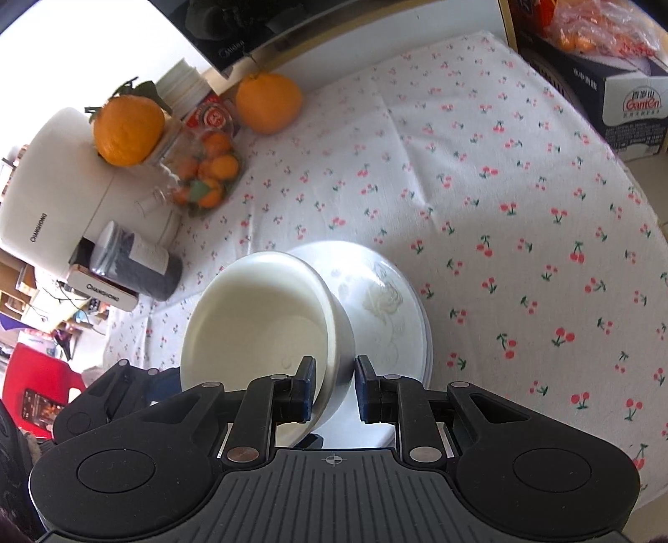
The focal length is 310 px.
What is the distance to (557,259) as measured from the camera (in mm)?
194

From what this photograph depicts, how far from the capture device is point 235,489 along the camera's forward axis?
0.150ft

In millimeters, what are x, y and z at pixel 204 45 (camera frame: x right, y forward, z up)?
(-188, 318, 349)

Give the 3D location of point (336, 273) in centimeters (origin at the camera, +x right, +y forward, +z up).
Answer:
(0.1, 21.7, 1.0)

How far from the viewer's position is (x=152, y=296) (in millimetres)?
400

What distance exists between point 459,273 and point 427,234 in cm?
4.7

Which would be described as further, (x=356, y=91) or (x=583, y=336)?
(x=356, y=91)

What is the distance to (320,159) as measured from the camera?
0.36 metres

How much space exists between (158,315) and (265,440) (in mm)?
419

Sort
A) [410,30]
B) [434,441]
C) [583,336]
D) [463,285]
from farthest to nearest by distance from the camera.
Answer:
[410,30] → [463,285] → [583,336] → [434,441]

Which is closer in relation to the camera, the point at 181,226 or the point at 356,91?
the point at 356,91

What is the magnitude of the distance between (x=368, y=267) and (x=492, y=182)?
0.14 metres

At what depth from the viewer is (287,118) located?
40.6cm

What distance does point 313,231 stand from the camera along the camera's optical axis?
0.32m

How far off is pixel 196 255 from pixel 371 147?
0.891ft

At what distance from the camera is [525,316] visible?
0.633ft

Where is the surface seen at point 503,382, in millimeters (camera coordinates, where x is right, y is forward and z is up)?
(115, 184, -65)

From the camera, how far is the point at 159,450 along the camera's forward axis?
5.2cm

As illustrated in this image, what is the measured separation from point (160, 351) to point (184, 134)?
0.30 m

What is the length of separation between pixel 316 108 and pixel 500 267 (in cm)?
35.8

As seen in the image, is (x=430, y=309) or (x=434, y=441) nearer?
(x=434, y=441)

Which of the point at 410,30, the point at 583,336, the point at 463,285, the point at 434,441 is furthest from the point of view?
the point at 410,30

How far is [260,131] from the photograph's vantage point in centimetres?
42.1
